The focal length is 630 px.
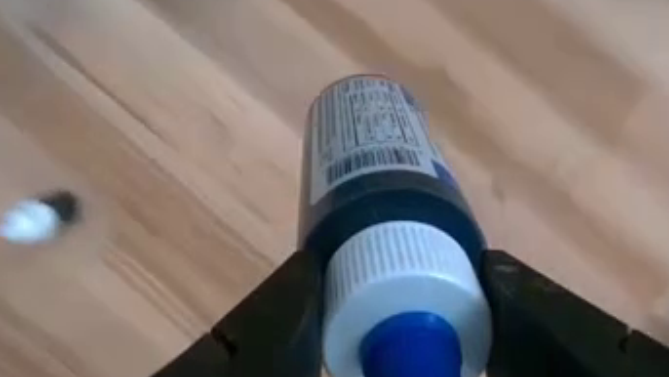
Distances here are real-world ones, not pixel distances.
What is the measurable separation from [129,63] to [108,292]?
0.390 feet

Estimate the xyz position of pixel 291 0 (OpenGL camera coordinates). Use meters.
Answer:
(-0.020, 0.089, -0.296)

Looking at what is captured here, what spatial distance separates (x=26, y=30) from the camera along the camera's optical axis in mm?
311

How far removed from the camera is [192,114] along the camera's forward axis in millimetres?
311

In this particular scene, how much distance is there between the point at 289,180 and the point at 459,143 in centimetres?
8.4

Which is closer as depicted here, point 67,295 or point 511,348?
point 511,348

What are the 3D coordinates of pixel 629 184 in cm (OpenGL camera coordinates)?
(13.9, 0.2, -29.6)

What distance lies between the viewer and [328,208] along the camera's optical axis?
10.7cm

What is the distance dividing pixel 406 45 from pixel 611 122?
4.02 inches

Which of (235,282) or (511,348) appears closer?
(511,348)

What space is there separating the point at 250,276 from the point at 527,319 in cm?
25.4

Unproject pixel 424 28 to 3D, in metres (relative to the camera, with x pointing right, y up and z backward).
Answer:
(0.042, 0.075, -0.293)

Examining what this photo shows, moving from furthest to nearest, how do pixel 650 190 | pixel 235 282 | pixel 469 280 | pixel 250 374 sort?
pixel 235 282 → pixel 650 190 → pixel 469 280 → pixel 250 374

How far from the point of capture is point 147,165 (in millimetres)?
318

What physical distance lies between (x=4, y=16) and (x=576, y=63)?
27.7 centimetres

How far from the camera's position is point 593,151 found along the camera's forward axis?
0.967 feet

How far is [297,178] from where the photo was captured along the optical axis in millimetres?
312

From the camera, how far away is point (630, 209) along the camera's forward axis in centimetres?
29.8

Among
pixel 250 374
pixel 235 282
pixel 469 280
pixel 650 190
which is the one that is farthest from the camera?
pixel 235 282

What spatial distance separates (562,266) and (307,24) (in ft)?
0.556

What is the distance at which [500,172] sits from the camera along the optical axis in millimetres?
301

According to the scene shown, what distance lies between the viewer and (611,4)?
28.2cm

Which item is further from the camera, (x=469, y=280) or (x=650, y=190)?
(x=650, y=190)
